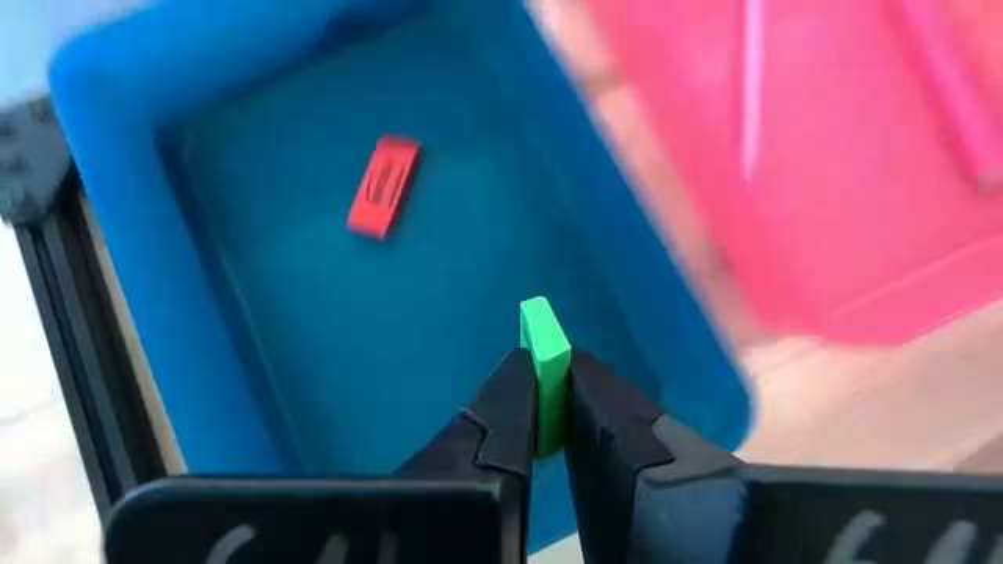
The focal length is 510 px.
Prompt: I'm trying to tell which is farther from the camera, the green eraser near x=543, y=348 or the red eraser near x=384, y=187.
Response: red eraser

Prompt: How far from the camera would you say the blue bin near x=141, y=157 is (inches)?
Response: 9.2

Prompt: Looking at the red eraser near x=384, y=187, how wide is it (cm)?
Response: 2.2

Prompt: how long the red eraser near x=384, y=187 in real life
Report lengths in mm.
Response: 51

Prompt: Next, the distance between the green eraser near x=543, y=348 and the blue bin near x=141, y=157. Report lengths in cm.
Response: 23.6

